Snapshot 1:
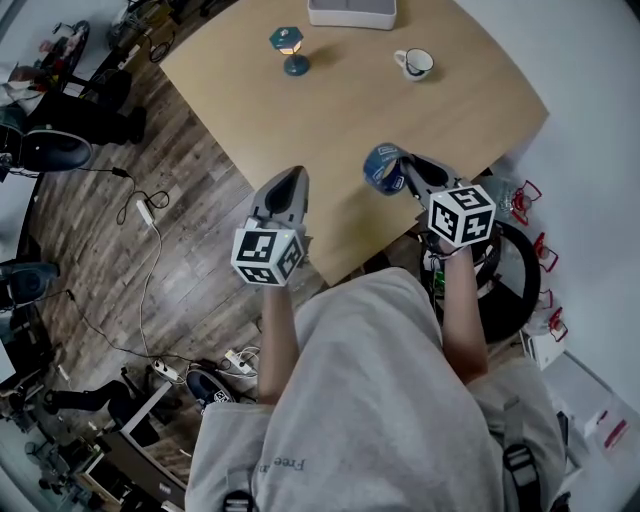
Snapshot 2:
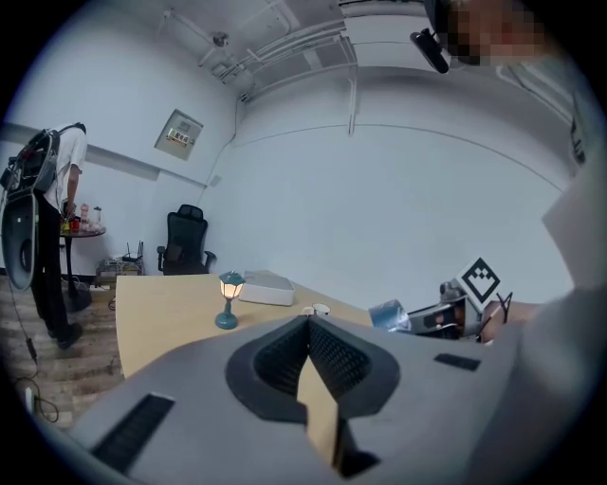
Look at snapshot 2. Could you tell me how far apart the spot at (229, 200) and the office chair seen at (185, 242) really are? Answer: about 0.77 meters
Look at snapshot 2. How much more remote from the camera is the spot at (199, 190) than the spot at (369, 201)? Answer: about 0.78 meters
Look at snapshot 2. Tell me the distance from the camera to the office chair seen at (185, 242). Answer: about 1.48 meters
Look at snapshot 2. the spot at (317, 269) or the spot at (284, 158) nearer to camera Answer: the spot at (317, 269)
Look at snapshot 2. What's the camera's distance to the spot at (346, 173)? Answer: about 0.98 meters
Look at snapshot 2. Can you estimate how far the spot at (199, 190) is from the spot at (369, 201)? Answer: about 2.10 meters
